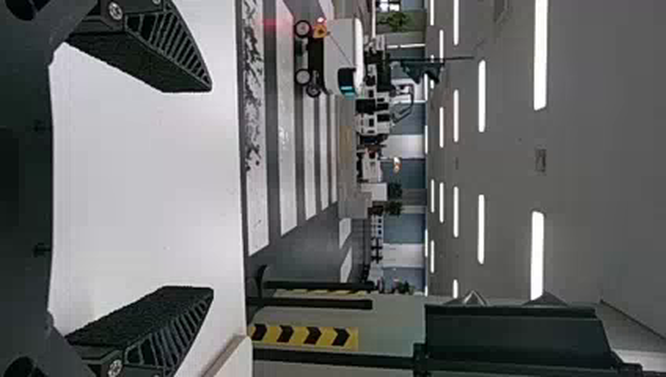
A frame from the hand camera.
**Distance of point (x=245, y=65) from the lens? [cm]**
242.7

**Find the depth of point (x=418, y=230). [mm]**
11869

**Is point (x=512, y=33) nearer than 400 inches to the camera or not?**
yes

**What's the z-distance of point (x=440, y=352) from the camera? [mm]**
1465

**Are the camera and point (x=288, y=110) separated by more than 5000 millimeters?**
no

